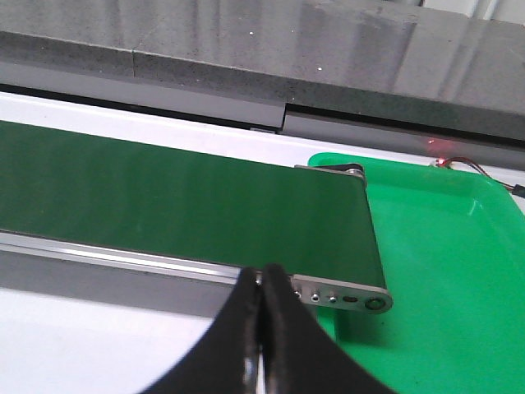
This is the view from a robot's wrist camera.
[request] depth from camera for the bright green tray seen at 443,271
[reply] roughly 0.441 meters
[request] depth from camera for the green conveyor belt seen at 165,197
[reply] roughly 0.369 meters
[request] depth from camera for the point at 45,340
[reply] roughly 0.325 meters
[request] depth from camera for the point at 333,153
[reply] roughly 0.538 meters
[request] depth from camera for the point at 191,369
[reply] roughly 0.068 meters
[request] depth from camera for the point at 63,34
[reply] roughly 0.564 meters
